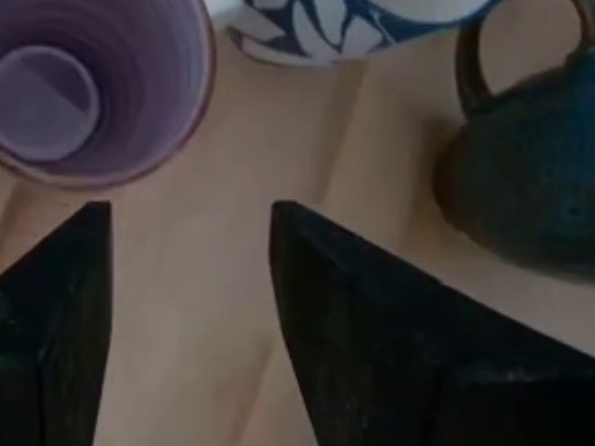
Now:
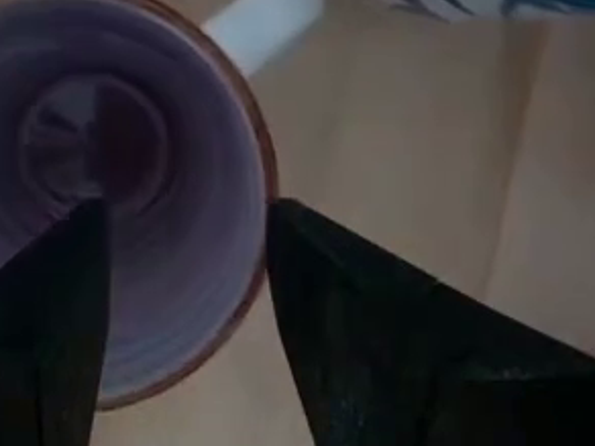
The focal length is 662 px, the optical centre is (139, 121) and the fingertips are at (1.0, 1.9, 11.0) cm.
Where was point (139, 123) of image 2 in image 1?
[80, 99]
